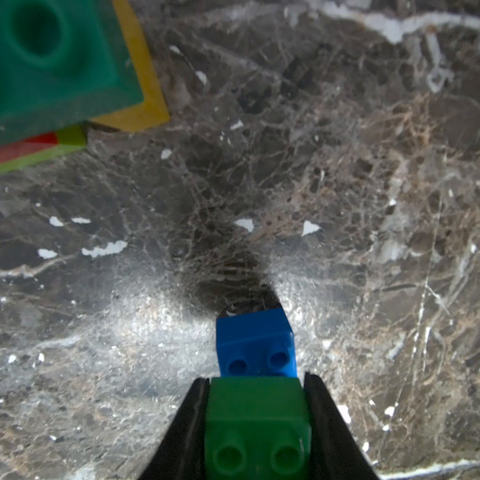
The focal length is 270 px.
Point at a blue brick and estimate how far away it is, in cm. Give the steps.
Location: (255, 343)
Endpoints: (216, 349), (293, 342)
Apparent span = sqrt((293 - 216)**2 + (349 - 342)**2) = 77 px
Physical span ~ 3.1 cm
Distance from the camera = focal length * physical span / apparent span = 270 * 3.1 / 77 = 10.9 cm
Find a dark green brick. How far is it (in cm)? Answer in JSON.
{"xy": [9, 62], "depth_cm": 4.3}
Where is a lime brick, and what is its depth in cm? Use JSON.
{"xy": [71, 136], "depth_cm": 9.1}
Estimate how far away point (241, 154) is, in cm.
10.8
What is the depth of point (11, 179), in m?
0.101
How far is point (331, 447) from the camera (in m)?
0.063
